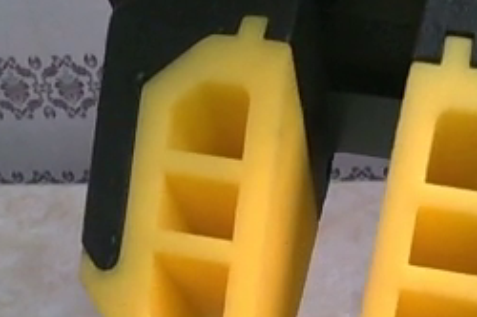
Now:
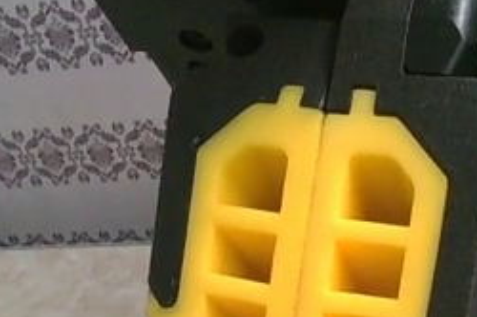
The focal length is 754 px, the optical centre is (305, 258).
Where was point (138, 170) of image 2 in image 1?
[55, 108]
